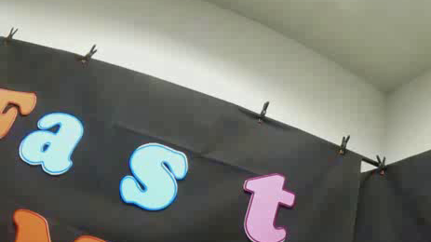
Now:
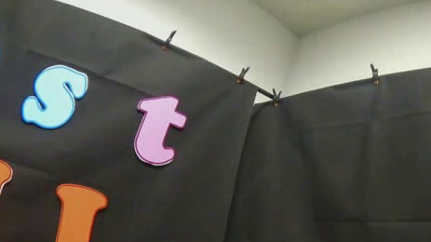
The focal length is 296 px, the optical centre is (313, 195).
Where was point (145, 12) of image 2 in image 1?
[230, 85]
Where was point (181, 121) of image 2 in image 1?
[289, 199]
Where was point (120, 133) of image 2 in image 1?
[228, 215]
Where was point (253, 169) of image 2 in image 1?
[369, 241]
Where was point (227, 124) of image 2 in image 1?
[336, 198]
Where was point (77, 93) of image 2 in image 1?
[178, 174]
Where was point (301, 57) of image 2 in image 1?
[394, 115]
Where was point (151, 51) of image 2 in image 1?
[247, 126]
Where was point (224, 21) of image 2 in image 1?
[310, 88]
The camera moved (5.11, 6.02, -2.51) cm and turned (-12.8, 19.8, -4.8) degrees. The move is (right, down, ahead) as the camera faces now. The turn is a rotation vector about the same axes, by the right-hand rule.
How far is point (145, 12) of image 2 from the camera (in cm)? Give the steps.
Match in image 1: (230, 85)
Lens distortion: too large to triangulate
Depth ~ 123.3 cm
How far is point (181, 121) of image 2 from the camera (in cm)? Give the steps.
Match in image 1: (289, 199)
Lens distortion: too large to triangulate
Depth ~ 90.0 cm
